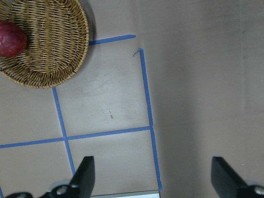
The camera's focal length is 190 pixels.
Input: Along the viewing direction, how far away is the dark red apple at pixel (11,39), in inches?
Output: Approximately 16.5 in
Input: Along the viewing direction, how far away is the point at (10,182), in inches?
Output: Approximately 21.8 in
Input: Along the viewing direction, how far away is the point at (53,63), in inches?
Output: Approximately 18.7 in
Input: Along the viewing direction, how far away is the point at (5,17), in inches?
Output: Approximately 17.6 in
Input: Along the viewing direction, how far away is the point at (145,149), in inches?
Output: Approximately 20.4 in
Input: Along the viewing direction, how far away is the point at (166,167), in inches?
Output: Approximately 20.7 in
